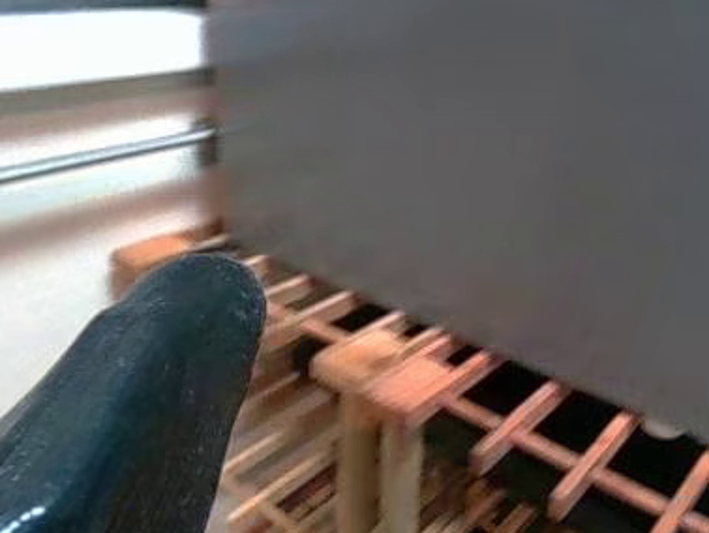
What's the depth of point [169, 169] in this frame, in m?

0.580 m

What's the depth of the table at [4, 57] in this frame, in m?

0.465 m

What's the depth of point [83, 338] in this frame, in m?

0.079 m

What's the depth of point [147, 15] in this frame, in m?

0.523 m

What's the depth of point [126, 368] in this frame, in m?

0.071 m

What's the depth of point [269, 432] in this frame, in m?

0.701 m

